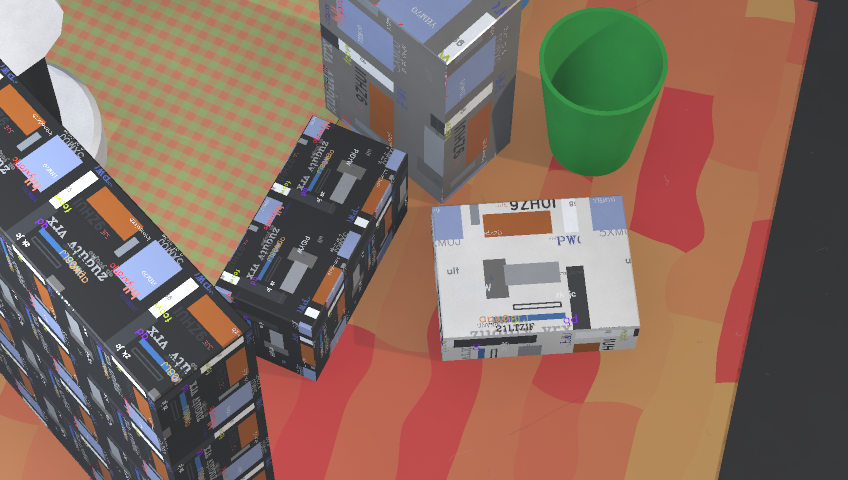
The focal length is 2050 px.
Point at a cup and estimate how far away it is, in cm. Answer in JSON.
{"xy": [599, 79], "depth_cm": 127.0}
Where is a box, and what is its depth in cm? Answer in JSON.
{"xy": [316, 244], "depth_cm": 116.6}
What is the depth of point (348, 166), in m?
1.19
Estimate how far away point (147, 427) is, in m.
0.92
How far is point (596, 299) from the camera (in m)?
1.19
